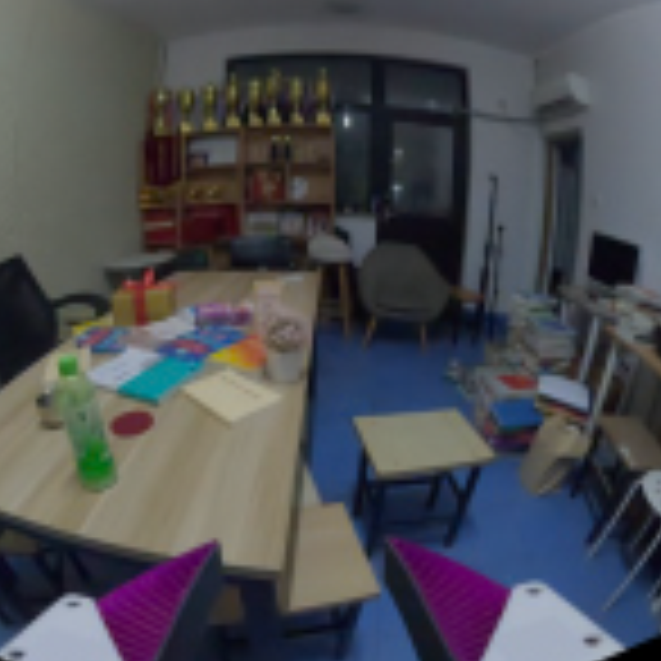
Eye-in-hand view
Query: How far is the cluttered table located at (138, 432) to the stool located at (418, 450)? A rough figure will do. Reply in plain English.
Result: Straight-line distance, the cluttered table located at (138, 432) to the stool located at (418, 450): 0.8m.
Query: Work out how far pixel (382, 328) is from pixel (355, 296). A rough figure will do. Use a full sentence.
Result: The real-world distance between pixel (382, 328) and pixel (355, 296) is approximately 0.4m.
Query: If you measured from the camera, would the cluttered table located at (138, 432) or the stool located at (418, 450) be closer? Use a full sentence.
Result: Of the cluttered table located at (138, 432) and the stool located at (418, 450), the one in front from the camera's view is the cluttered table.
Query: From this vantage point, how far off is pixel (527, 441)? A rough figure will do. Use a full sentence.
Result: In this image, the depth of pixel (527, 441) is roughly 1.9m.
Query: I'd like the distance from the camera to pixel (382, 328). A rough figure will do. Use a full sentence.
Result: From where the picture was taken, pixel (382, 328) is about 3.7m away.
